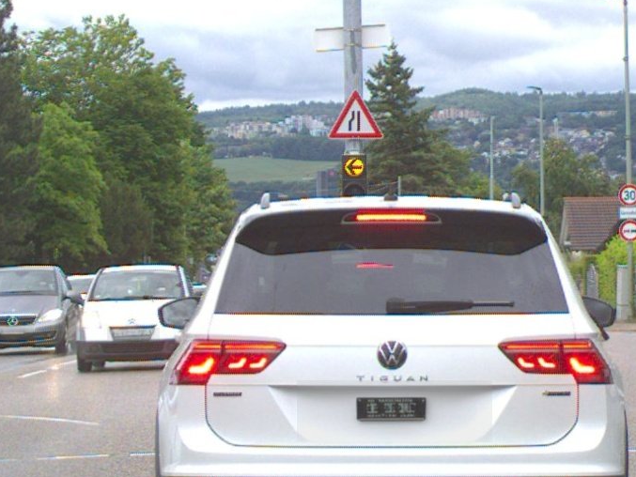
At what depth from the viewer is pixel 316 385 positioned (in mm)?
11703

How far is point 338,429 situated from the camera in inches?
461

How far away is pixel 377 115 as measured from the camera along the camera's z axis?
4817cm

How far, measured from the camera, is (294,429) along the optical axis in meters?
11.7

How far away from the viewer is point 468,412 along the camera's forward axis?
11.7m

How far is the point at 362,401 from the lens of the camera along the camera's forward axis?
11695mm

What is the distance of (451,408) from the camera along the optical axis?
11742mm

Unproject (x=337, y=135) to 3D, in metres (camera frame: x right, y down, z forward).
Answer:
(0.30, -1.52, 48.16)

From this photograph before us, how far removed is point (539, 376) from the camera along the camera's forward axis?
38.3 ft

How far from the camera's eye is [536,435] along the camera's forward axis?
11.7m
